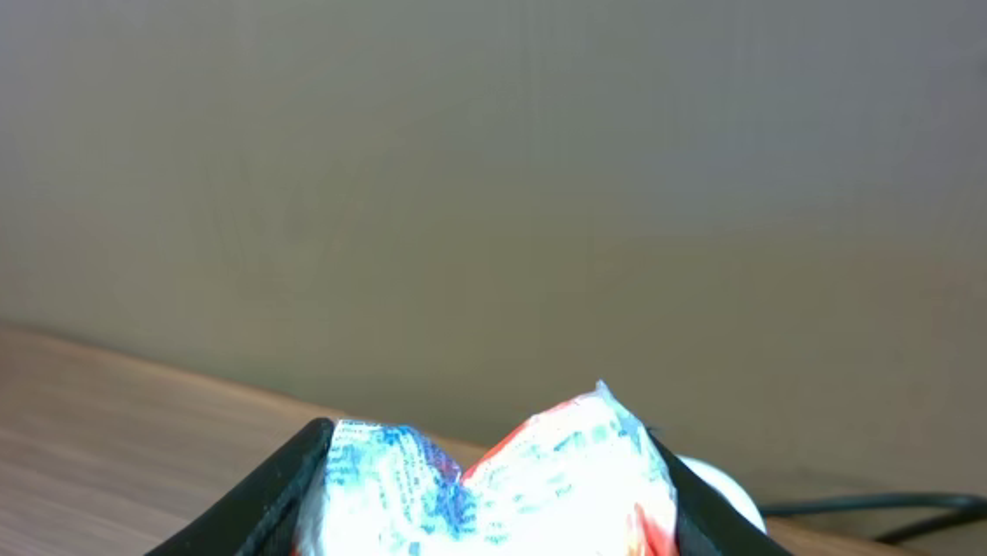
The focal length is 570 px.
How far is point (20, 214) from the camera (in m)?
0.464
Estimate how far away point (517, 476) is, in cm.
7.6
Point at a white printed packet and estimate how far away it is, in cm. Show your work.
Position in the image: (566, 492)
Edges: (320, 469), (666, 469)
Size in pixels = 666 − 320 = 346 px
Real size ≈ 4.6 cm
Depth = focal length × real size / size in pixels = 570 × 4.6 / 346 = 7.6 cm
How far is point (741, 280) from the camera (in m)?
0.249
